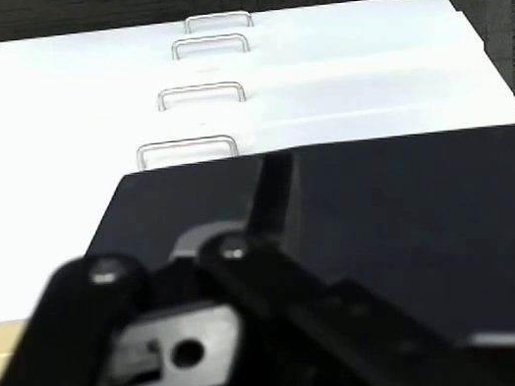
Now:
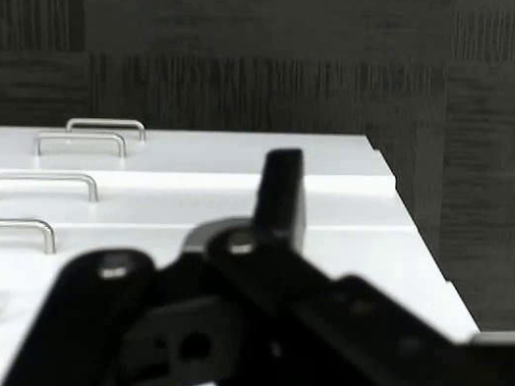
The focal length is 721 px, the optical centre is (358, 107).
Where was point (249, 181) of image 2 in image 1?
[360, 63]
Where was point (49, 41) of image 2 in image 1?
out of view
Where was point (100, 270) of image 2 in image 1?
on the gripper
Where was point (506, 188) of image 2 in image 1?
out of view
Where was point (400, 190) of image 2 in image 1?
[474, 29]
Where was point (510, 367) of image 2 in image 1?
on the gripper
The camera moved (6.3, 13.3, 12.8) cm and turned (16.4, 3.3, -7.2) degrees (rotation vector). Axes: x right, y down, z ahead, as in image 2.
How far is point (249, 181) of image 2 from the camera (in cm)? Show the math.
Match in image 1: (360, 63)
Lens distortion: small
Without the rotation = (360, 63) rotated by (-16.4, -3.3, 7.2) degrees = (310, 270)
Shift in y = 270 - 181 = 89 px
Pixels from centre = 270 - 107 = 163 px
Depth = (focal length × move down - pixels from centre × move ahead) / shift = (721 × 13.3 - 163 × 12.8) / 89 = (9589.3 - 2086.4) / 89 = 7502.9 / 89 = 84.3 cm
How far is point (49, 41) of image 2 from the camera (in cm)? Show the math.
Match in image 1: out of view, so can't triangulate
Depth by eye ≈ 118.8 cm
